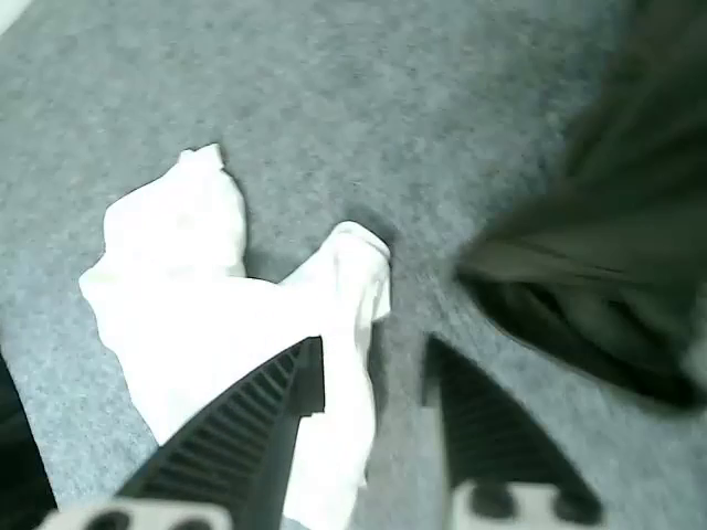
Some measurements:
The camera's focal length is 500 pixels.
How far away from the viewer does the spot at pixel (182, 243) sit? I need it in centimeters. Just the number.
33.1
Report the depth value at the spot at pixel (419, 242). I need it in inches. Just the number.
11.0
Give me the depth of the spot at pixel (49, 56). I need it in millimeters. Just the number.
394
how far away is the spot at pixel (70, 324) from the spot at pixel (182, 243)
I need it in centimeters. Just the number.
14.8
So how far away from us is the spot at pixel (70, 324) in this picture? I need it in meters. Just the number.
0.402
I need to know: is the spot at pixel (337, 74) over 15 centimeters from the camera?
Yep
